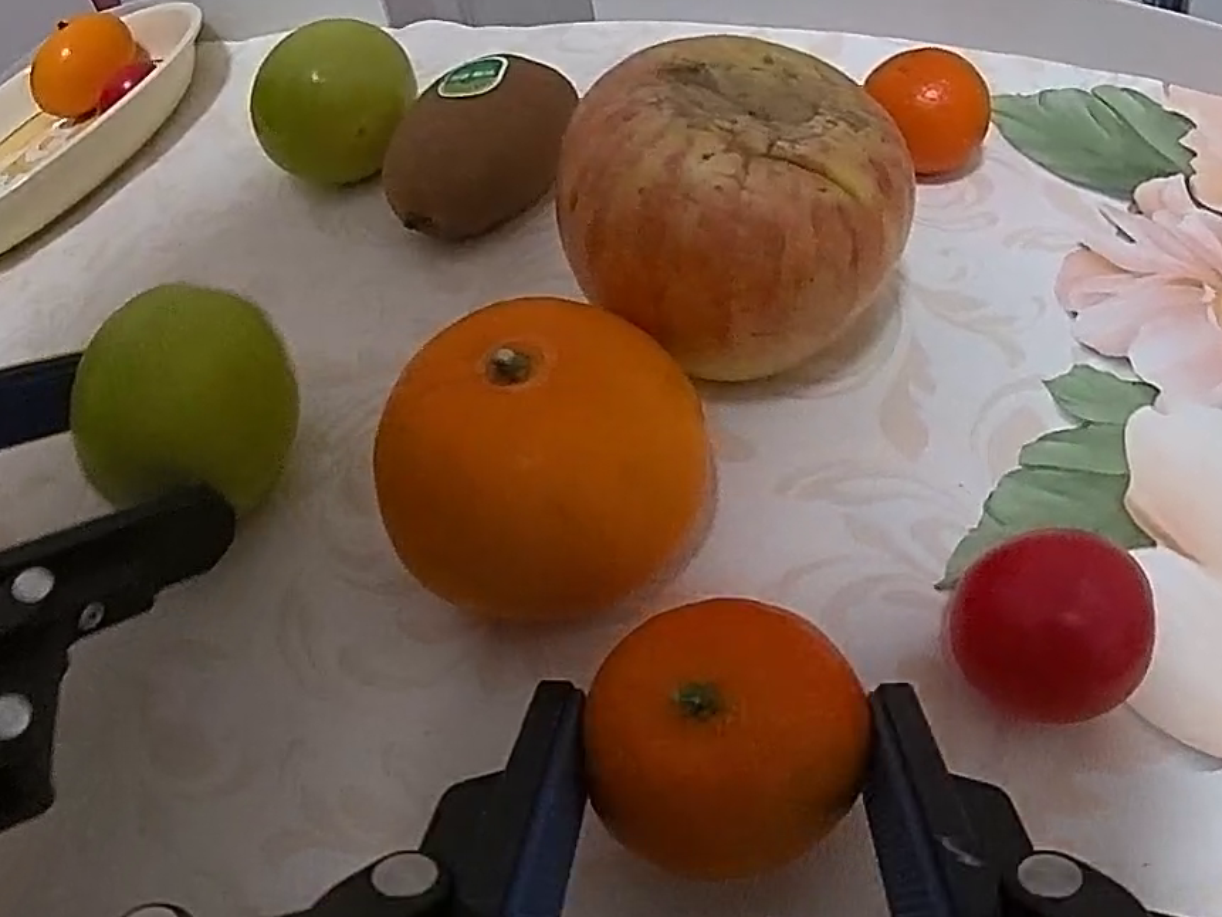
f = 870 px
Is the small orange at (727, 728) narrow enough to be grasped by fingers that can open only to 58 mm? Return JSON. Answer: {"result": true}
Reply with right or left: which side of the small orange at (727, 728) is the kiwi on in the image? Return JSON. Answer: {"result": "left"}
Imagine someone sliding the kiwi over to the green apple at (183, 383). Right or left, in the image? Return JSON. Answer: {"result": "left"}
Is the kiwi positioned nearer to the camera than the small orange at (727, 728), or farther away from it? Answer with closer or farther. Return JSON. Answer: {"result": "farther"}
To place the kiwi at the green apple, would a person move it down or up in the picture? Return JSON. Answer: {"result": "down"}
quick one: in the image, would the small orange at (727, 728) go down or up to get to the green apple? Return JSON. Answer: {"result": "up"}
